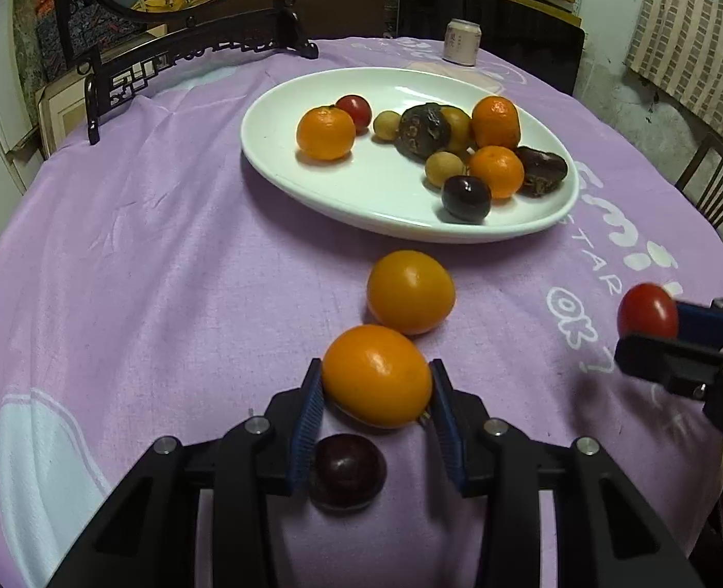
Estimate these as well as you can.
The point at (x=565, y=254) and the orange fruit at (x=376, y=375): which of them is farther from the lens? Comparing how far the point at (x=565, y=254) and the orange fruit at (x=376, y=375) are from the camera, the farther is the point at (x=565, y=254).
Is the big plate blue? No, it's white.
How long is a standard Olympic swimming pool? A standard Olympic swimming pool is 50 metres long.
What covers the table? The table is covered with a light purple cloth that has white printed lettering and shapes.
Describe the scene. A black gripper holds an orange fruit above a table with a purple cloth, with a dark round fruit and another orange-yellow fruit close by. Behind them is a white plate of assorted fruit, and a second gripper at the right holds a small red fruit. A can stands at the far end of the table.
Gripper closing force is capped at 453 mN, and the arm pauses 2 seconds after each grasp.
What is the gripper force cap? The closing force is capped at 453 mN.
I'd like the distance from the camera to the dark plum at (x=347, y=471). As far as I can tell, the dark plum at (x=347, y=471) is 0.082 m from the camera.
